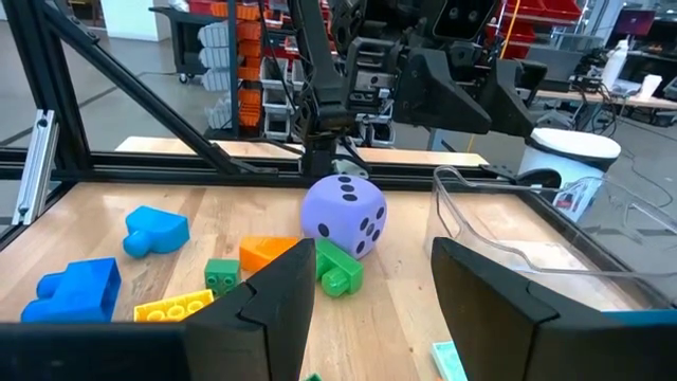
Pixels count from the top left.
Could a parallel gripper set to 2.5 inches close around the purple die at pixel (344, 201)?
No

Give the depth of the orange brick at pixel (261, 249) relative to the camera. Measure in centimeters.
I'd say 36.8 centimeters.

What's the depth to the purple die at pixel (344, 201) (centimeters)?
I'd estimate 38.0 centimeters.

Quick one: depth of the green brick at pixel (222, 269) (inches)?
Close to 13.1 inches.

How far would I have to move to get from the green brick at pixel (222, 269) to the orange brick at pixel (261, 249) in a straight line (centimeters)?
Looks like 4.8 centimeters.

